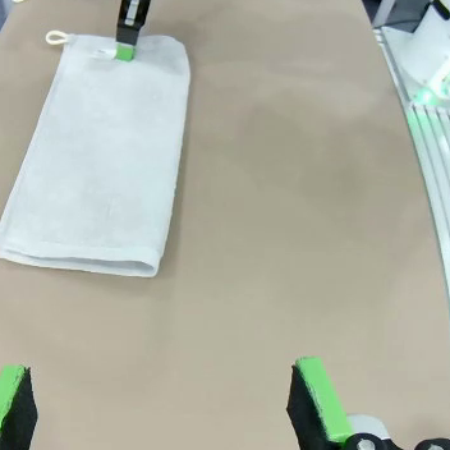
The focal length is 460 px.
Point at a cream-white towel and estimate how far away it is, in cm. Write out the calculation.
Pixel: (90, 205)
Edge pixels: (32, 140), (178, 163)
Span in pixels = sqrt((178 - 32)**2 + (163 - 140)**2) = 148 px
Physical span ~ 17.3 cm
Depth = focal length * physical span / span in pixels = 460 * 17.3 / 148 = 53.8 cm
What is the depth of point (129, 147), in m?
0.524
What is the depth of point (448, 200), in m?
0.687
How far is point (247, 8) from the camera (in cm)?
66.7
